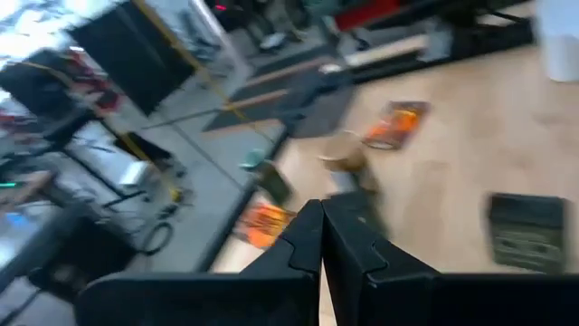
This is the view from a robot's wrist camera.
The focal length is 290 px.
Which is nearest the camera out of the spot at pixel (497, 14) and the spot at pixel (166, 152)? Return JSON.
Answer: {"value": "spot at pixel (497, 14)"}
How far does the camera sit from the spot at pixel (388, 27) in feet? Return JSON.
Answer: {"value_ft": 9.9}
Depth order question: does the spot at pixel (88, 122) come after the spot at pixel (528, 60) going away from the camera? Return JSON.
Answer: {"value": true}
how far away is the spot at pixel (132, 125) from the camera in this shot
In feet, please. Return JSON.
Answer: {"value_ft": 15.2}
